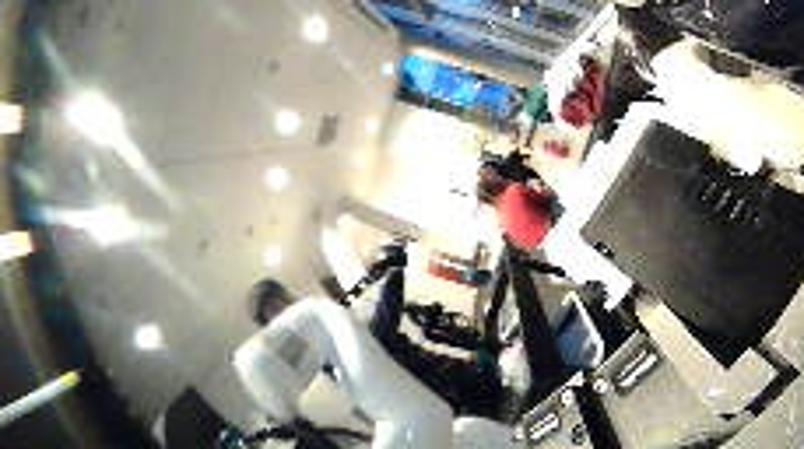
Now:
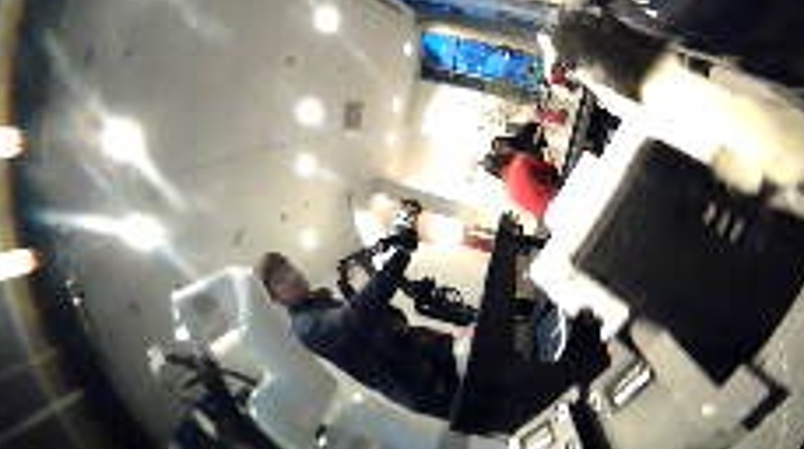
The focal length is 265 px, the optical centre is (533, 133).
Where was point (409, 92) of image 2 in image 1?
[384, 113]
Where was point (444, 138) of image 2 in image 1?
[415, 162]
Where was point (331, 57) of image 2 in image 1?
[313, 68]
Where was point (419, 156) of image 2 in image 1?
[390, 178]
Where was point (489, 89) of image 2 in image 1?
[466, 116]
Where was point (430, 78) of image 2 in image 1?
[405, 101]
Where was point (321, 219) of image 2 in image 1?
[287, 236]
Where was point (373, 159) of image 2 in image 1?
[345, 178]
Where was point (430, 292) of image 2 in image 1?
[436, 317]
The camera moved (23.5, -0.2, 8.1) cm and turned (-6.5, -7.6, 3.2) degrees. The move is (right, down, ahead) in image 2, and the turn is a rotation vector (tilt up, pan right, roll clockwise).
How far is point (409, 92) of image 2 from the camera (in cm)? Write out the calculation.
Same point in image 1: (384, 113)
Lens distortion: too large to triangulate
Depth: about 619.9 cm
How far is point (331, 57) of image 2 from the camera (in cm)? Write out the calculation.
Same point in image 1: (313, 68)
Lens distortion: too large to triangulate
Depth: about 358.3 cm
